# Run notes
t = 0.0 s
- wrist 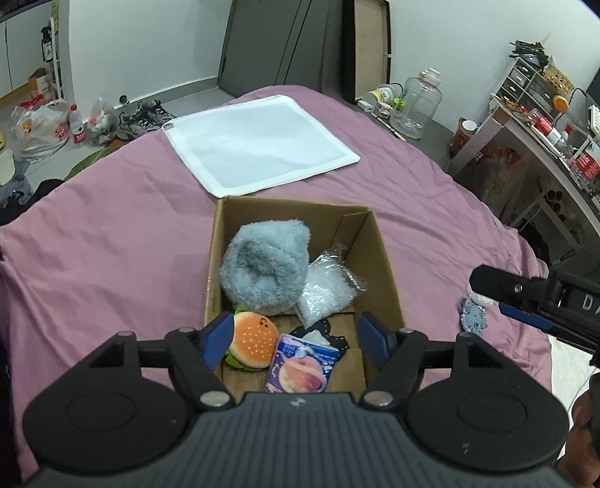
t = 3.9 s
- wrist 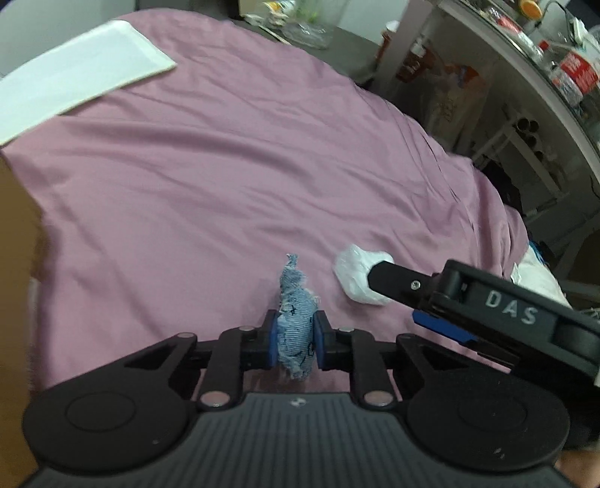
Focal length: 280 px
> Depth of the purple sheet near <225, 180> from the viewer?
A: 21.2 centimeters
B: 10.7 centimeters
A
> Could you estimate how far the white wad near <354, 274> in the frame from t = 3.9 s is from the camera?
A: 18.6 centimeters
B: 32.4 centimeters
A
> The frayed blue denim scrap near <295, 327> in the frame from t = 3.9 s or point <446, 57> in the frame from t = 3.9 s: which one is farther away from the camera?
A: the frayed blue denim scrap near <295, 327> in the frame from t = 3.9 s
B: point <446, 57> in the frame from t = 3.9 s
B
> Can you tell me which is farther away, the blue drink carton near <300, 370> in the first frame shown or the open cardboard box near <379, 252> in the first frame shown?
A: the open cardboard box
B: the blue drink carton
A
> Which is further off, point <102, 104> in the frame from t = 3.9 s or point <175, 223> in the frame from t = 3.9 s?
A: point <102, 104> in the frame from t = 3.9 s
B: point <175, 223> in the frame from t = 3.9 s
A
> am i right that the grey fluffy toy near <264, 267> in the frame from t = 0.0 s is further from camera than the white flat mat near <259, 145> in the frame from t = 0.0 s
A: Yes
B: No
B
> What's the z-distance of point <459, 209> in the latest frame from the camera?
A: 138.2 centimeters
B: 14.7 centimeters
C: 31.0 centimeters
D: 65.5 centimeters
C
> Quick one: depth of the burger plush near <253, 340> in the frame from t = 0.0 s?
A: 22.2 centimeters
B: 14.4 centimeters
A
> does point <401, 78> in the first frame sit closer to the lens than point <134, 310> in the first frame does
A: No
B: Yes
A
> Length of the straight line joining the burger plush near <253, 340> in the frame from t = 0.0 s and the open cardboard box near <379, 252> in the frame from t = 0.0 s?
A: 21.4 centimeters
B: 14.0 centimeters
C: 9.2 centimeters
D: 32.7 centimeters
B
